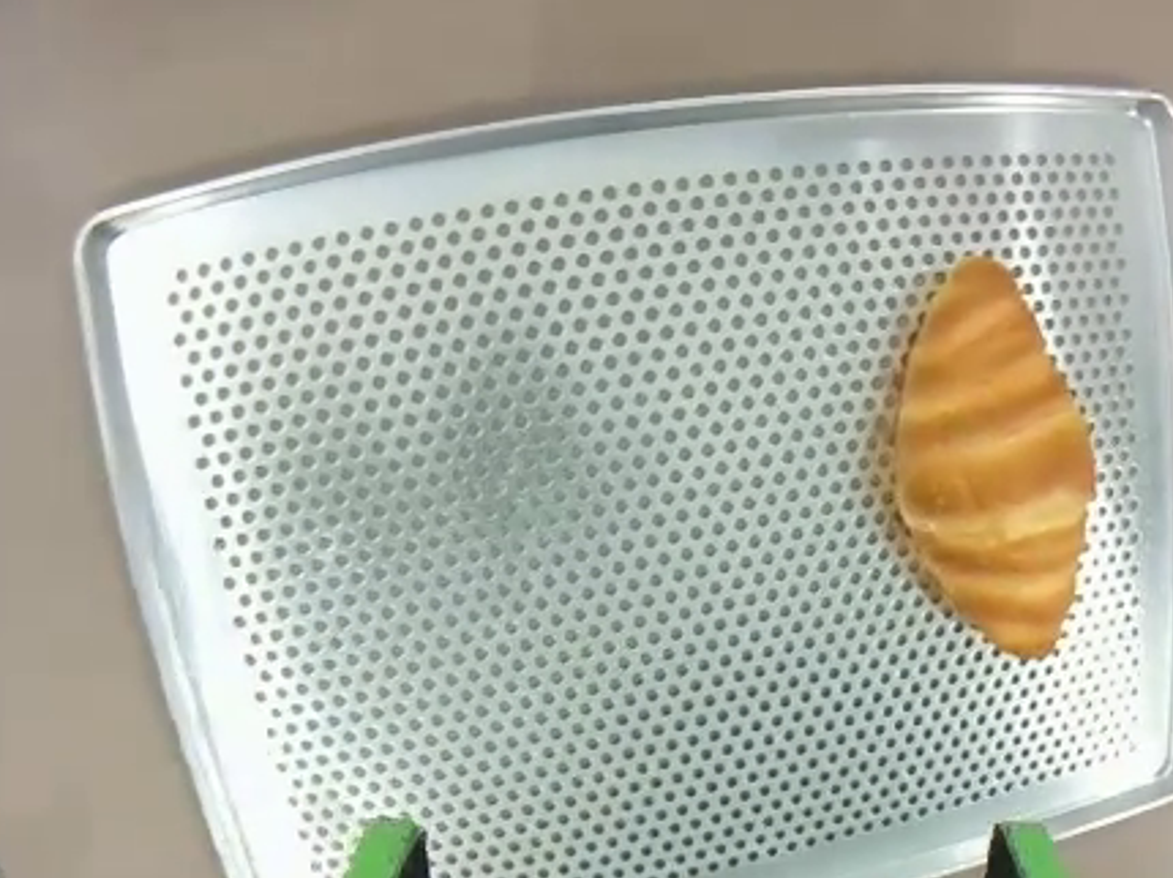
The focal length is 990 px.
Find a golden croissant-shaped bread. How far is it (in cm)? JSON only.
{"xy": [997, 478], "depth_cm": 31.5}
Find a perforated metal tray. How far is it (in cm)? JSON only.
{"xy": [495, 421], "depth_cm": 32.3}
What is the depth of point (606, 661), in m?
0.348
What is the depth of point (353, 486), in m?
0.315
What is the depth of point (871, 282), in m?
0.336
